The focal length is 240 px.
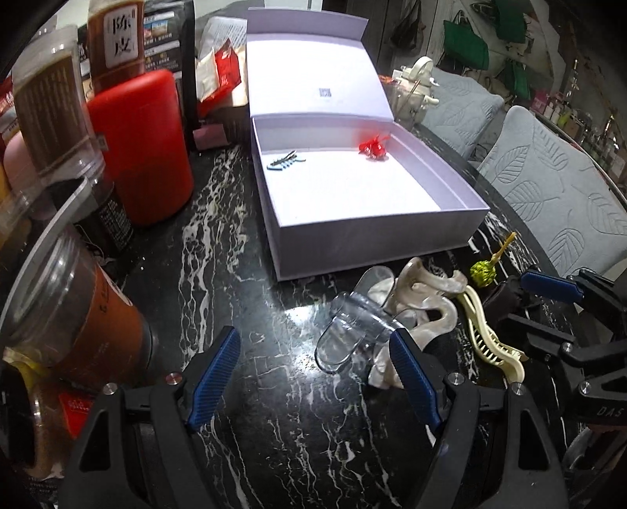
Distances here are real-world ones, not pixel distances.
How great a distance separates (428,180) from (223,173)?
0.273 m

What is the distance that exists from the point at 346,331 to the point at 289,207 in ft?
0.460

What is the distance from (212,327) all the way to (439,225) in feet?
0.680

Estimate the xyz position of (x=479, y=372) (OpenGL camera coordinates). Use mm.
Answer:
(142, -92, -153)

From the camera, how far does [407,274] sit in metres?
0.146

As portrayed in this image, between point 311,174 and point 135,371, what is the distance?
10.84 inches

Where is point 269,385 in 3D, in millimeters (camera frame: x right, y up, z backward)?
(-28, -79, -142)

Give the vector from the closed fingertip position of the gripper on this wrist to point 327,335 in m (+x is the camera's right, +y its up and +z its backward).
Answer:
(0.011, -0.016, -0.037)

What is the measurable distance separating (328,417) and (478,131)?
816 mm

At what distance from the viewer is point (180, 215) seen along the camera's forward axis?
0.229m

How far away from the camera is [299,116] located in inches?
11.13

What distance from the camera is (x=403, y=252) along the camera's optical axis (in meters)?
0.211

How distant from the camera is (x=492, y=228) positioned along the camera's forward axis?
0.276 metres

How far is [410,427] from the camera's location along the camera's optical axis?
0.421 ft

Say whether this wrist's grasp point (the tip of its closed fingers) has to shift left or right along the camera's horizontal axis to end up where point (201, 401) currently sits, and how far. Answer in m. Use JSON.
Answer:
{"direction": "left", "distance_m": 0.037}

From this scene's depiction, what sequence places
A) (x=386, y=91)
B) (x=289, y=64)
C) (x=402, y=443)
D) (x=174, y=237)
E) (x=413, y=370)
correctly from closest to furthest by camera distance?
(x=413, y=370) < (x=402, y=443) < (x=174, y=237) < (x=289, y=64) < (x=386, y=91)

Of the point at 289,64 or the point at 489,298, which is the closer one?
the point at 489,298

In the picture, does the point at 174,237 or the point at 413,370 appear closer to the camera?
the point at 413,370

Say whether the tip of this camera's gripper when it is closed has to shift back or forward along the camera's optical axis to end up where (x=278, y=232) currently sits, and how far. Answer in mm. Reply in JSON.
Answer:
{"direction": "forward", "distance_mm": 25}

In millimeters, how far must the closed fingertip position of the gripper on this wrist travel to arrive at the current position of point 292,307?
51

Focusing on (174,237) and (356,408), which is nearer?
(356,408)

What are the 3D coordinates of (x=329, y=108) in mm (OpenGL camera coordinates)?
(25, 225, -292)

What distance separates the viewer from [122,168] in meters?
0.150

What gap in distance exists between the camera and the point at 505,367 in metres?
0.146

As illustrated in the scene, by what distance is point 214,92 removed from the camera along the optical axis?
25.7 centimetres

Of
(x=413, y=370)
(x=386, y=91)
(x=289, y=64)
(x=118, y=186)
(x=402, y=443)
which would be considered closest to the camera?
(x=413, y=370)

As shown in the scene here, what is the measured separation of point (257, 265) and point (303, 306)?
5.3cm
